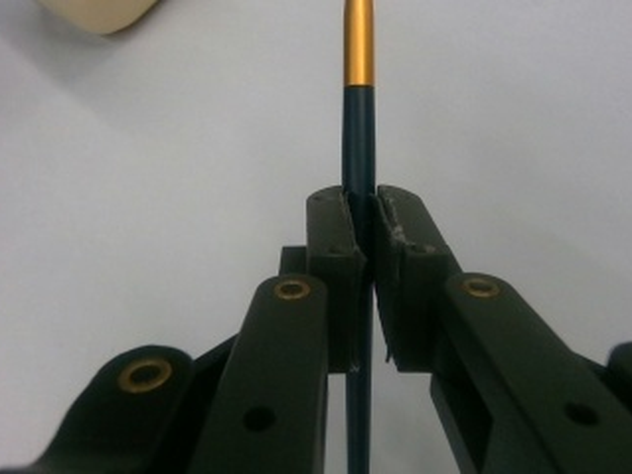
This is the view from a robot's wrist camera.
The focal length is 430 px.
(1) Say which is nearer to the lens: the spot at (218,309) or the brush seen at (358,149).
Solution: Should be the brush seen at (358,149).
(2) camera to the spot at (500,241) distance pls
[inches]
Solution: Maybe 6.1 inches.
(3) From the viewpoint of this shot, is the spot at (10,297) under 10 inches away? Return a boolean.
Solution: True
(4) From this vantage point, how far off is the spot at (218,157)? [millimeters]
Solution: Roughly 191 millimeters.
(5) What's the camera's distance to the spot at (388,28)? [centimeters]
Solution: I'd estimate 20.3 centimeters.
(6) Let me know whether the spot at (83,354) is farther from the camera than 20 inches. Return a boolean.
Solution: False
